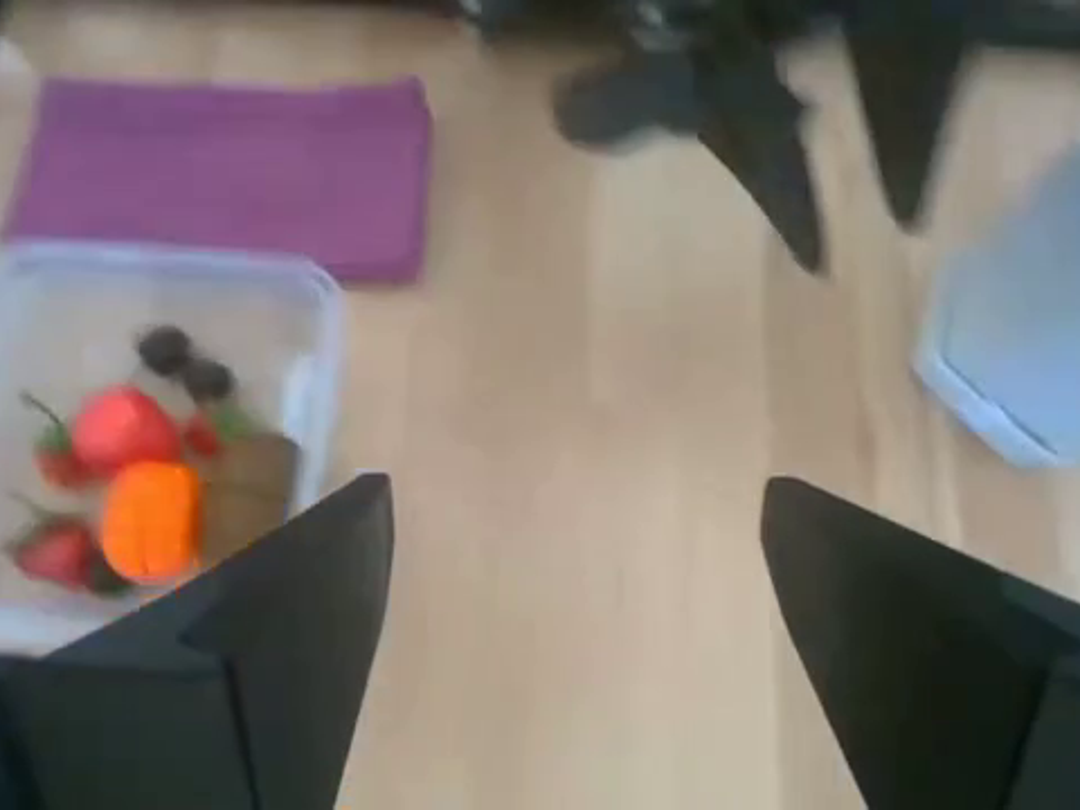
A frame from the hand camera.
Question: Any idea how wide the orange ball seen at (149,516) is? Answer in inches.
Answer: 1.6 inches.

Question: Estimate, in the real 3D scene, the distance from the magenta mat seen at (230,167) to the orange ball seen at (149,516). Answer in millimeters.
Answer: 210 millimeters.

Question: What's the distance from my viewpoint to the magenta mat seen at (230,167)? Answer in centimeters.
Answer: 41.4 centimeters.

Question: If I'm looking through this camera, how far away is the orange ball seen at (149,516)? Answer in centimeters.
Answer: 31.1 centimeters.

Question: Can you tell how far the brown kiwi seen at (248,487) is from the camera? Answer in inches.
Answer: 12.6 inches.

